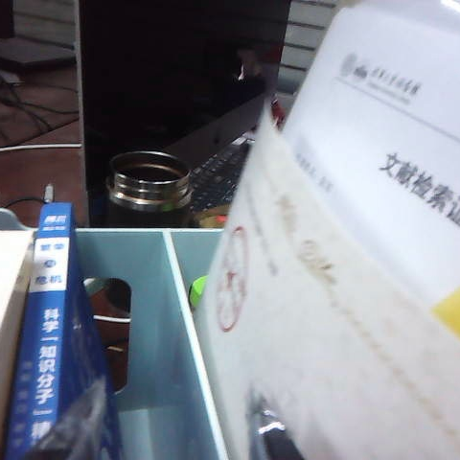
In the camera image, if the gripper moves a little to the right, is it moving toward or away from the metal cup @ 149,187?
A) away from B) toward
A) away from
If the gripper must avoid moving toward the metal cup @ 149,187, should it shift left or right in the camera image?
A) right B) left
A) right
